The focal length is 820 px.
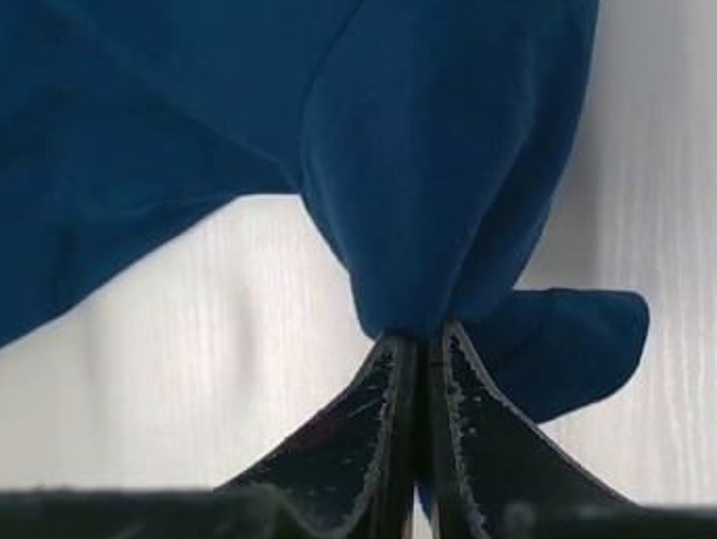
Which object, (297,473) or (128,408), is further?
(128,408)

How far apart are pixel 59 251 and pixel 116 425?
0.262 feet

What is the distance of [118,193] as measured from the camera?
0.337 m

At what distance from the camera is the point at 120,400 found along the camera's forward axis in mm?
371

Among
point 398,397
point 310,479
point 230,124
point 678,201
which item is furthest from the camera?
point 230,124

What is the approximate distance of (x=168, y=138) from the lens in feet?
1.067

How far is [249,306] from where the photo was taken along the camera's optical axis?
338 mm

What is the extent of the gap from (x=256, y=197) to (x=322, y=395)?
0.272 ft

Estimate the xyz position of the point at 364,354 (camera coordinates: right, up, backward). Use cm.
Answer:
(0.3, -3.3, -32.2)

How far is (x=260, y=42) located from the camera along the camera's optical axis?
0.286 meters

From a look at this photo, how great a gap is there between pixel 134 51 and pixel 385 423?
9.98 inches

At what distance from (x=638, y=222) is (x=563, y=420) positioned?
7.7 cm

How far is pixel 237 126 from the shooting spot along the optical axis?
300 millimetres

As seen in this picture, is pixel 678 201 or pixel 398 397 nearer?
pixel 398 397

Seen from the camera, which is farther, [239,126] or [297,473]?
[239,126]

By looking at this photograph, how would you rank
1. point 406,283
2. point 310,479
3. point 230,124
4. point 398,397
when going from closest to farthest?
point 310,479 → point 398,397 → point 406,283 → point 230,124

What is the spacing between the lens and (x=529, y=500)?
73 mm

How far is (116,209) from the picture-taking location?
0.341 meters

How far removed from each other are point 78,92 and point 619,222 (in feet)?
0.715

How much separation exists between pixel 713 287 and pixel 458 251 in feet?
0.493

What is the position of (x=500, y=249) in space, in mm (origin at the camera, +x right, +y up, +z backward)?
(30, 4, -169)

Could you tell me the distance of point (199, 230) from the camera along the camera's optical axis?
34.1 centimetres

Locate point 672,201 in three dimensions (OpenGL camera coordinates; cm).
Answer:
(10.6, 2.3, -26.6)
